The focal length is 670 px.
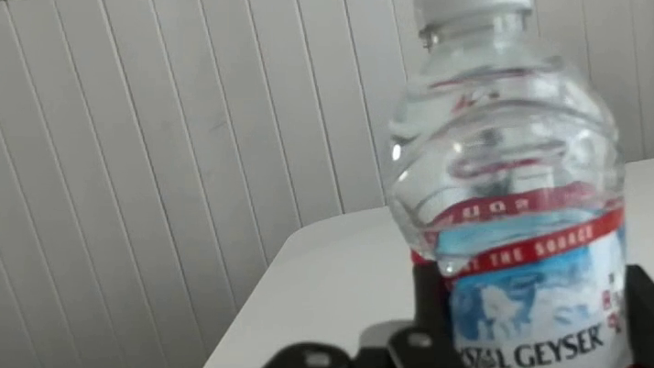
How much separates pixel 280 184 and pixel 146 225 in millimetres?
272

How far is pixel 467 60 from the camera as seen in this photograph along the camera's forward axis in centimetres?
15.9

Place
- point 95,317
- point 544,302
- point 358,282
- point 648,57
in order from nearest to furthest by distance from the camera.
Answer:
1. point 544,302
2. point 358,282
3. point 648,57
4. point 95,317

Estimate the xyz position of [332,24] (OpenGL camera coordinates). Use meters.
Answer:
(0.014, 0.285, -1.236)

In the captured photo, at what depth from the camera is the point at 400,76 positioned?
1241 millimetres

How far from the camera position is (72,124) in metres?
1.316

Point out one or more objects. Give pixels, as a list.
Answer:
- Crystal Geyser water bottle [528, 235]

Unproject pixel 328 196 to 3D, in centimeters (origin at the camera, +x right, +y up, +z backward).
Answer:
(0.5, -2.5, -129.4)

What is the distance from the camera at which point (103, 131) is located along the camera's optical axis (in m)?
1.313

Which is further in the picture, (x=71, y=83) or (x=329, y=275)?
(x=71, y=83)

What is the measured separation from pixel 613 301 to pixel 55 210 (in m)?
1.338

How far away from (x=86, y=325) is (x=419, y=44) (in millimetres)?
852

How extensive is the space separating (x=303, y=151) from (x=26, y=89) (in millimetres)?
512

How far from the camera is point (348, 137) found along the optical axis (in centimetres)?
126.9

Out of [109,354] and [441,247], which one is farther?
[109,354]

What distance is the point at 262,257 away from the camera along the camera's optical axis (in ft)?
4.358

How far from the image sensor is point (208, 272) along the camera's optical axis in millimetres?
1344

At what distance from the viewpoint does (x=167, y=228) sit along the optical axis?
133.5 centimetres
